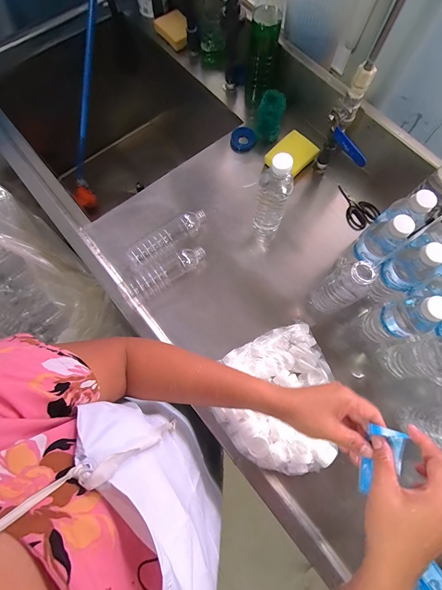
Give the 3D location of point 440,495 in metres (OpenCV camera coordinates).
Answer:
(0.204, 0.186, 0.259)

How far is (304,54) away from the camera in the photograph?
62.6 cm

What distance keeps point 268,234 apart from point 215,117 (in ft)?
2.778

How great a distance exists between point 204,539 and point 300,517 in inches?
9.28

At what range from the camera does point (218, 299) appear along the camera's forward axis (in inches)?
21.59

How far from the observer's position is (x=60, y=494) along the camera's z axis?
0.614 ft

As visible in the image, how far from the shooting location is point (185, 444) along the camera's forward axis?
0.375 m

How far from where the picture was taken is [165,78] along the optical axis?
102.8 cm

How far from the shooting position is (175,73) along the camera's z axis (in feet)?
3.362

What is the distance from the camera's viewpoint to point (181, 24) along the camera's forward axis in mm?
752

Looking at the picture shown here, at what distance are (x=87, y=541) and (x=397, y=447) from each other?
0.310 metres

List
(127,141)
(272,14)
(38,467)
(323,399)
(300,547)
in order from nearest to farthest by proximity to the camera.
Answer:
(38,467) < (323,399) < (300,547) < (272,14) < (127,141)

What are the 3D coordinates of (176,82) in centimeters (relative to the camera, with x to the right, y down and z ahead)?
(-16.8, -80.0, 105.1)

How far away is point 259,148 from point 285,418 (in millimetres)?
590

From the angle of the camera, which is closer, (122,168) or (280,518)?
(280,518)

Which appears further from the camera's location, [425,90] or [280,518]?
[425,90]

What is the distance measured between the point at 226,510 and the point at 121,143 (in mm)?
1580

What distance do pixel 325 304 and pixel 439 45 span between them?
503mm

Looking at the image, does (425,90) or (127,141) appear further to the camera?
(127,141)

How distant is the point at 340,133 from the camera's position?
48.4cm

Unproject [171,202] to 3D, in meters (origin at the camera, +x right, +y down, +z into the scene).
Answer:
(-0.106, -0.200, 0.604)

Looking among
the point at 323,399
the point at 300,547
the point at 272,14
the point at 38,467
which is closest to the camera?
the point at 38,467

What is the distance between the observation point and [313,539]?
1.416 ft
